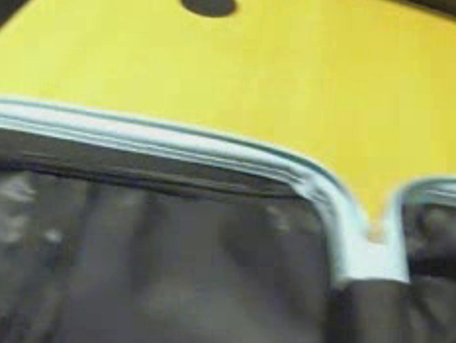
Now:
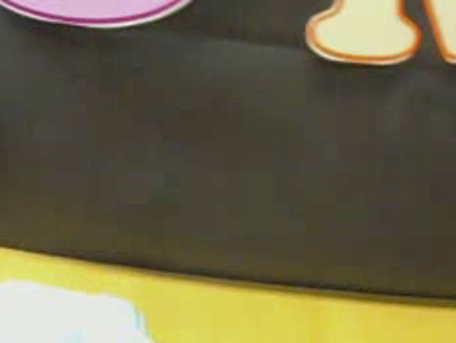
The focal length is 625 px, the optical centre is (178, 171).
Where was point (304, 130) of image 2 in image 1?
out of view
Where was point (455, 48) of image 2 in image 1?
out of view
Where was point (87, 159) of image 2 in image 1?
out of view
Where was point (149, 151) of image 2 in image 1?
out of view
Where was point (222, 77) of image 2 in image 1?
out of view
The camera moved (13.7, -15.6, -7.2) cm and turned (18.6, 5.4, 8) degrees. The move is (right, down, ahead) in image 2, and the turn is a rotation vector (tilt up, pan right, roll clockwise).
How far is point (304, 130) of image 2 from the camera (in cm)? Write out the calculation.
In image 1: out of view, so can't triangulate
Depth: about 62.4 cm
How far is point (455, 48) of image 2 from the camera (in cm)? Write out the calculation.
In image 1: out of view, so can't triangulate
Depth: about 56.8 cm
